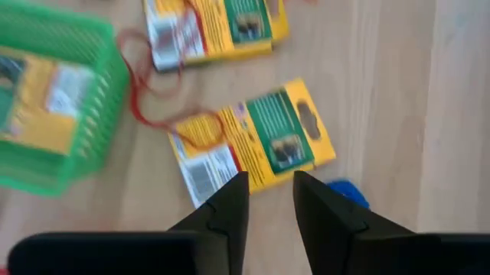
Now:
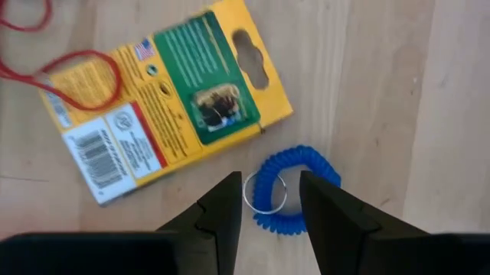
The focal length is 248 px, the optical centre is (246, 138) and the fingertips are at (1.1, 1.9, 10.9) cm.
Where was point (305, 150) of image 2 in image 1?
[345, 184]
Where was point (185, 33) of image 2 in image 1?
[267, 102]
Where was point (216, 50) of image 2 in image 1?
[286, 113]
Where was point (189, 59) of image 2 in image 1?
[269, 118]
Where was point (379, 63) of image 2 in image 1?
[394, 125]
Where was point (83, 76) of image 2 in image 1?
[198, 126]
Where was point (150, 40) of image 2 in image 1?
[244, 105]
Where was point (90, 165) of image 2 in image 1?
[195, 186]
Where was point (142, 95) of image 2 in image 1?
[236, 140]
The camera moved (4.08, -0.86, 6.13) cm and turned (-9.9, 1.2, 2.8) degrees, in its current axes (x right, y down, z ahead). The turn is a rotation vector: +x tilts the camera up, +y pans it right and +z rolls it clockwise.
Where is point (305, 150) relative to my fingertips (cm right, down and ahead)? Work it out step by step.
Match in image 1: (345, 184)
Lens distortion: small
Without the rotation = (345, 184) rotated by (9.9, -1.2, -2.8) degrees = (339, 136)
Parallax in x = 339 - 305 = 34 px
Pixels from centre = 339 - 246 = 93 px
Depth = (focal length * move right - pixels from centre * move ahead) / parallax = (248 * 4.08 - 93 * 6.13) / 34 = (1011.84 - 570.09) / 34 = 441.75 / 34 = 13.0 cm
Right of the camera = (x - centre x) * depth / focal length = (305 - 246) * 13.0 / 248 = 3.1 cm
Down from the camera = (y - centre y) * depth / focal length = (150 - 138) * 13.0 / 248 = 0.6 cm
From the fingertips = (right, down, depth) - fingertips = (3.1, 0.6, 13.0) - (1.1, 1.9, 10.9) = (2.0, -1.3, 2.1) cm
Between the fingers? no
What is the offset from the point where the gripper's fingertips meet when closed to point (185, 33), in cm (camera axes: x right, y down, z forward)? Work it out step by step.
Match in image 1: (267, 102)
Lens distortion: small
Without the rotation = (267, 102) rotated by (9.9, -1.2, -2.8) degrees = (260, 56)
Parallax in x = 260 - 185 = 75 px
Pixels from centre = 260 - 246 = 14 px
Depth = (focal length * move right - pixels from centre * move ahead) / parallax = (248 * 4.08 - 14 * 6.13) / 75 = (1011.84 - 85.82) / 75 = 926.02 / 75 = 12.3 cm
Right of the camera = (x - centre x) * depth / focal length = (185 - 246) * 12.3 / 248 = -3.0 cm
Down from the camera = (y - centre y) * depth / focal length = (33 - 138) * 12.3 / 248 = -5.2 cm
From the fingertips = (right, down, depth) - fingertips = (-3.0, -5.2, 12.3) - (1.1, 1.9, 10.9) = (-4.1, -7.1, 1.4) cm
Between the fingers? no
